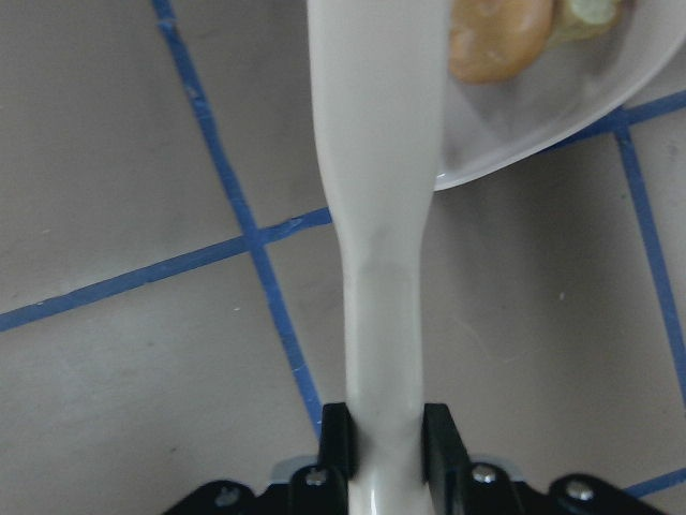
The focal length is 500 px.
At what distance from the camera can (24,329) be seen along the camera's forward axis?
0.300 metres

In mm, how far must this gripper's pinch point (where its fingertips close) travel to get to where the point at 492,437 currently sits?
191

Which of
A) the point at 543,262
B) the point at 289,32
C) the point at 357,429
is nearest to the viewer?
the point at 357,429

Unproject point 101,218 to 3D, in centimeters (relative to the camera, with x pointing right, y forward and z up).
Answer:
(-14.5, 29.5, 2.4)

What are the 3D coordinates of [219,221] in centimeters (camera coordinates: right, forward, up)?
(-7.6, 29.9, 2.3)

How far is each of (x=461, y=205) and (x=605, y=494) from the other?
21.9 centimetres

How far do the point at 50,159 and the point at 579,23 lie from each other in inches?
12.03

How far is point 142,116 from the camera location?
0.290 metres

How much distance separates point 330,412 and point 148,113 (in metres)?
0.222

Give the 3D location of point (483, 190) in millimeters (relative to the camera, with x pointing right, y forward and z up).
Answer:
(85, 306, 42)

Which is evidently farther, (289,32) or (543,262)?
(543,262)

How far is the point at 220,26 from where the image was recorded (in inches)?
11.24

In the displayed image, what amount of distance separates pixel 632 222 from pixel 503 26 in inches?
5.96

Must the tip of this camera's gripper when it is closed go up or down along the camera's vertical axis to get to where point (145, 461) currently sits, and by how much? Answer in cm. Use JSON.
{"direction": "down", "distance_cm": 7.0}

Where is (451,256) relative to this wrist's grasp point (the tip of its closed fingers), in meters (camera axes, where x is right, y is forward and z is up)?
(0.053, 0.149, 0.059)

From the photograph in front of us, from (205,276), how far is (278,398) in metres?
0.089

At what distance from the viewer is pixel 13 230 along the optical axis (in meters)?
0.294

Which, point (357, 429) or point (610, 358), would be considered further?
point (610, 358)

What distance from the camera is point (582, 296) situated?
1.037 feet

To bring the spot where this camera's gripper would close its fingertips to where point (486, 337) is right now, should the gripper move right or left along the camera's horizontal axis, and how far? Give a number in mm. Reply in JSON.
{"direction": "right", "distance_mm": 77}

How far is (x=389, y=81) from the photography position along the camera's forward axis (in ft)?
0.448

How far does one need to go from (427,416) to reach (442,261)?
0.563 feet

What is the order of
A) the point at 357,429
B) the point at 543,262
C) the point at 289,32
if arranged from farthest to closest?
the point at 543,262 → the point at 289,32 → the point at 357,429

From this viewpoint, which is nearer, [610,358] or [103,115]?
[103,115]

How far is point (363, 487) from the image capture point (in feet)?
0.360

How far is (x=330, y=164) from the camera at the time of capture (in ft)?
0.474

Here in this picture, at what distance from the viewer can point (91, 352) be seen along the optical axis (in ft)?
0.996
